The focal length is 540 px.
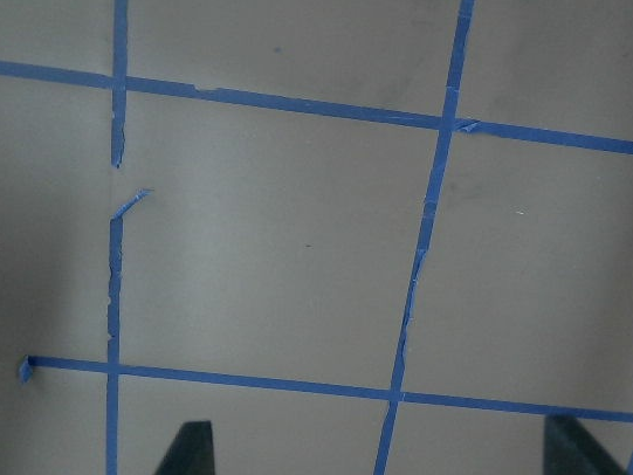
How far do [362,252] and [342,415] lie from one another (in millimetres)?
154

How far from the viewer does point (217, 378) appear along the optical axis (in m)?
0.47

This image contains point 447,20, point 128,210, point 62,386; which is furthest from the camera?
point 62,386

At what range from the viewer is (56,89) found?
39.7 cm

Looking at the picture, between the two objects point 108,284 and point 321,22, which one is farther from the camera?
point 108,284

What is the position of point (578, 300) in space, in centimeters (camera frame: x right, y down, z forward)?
(22.0, 5.3, 45.0)

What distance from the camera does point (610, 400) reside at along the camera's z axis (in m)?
0.48

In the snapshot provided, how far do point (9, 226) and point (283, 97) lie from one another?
235 millimetres

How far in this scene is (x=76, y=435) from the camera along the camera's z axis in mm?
485

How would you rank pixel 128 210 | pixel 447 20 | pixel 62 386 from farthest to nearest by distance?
pixel 62 386 → pixel 128 210 → pixel 447 20

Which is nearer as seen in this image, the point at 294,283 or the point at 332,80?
the point at 332,80

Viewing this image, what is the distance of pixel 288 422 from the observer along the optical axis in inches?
19.02

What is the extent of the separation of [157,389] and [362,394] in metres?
0.18

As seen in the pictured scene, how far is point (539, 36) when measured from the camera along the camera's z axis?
38.7 centimetres

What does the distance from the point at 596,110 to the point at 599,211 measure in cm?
8.0

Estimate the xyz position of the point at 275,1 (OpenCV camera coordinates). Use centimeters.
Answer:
(-2.9, -16.5, 38.0)

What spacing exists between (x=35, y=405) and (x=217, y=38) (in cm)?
34.6

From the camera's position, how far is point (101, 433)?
19.08 inches

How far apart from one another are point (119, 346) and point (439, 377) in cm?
27.3

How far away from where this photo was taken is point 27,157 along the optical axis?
0.41 metres

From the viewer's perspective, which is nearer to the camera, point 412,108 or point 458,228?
point 412,108

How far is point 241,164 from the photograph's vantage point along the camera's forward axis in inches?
16.30

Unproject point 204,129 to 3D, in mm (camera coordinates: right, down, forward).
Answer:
(-83, -80, 406)
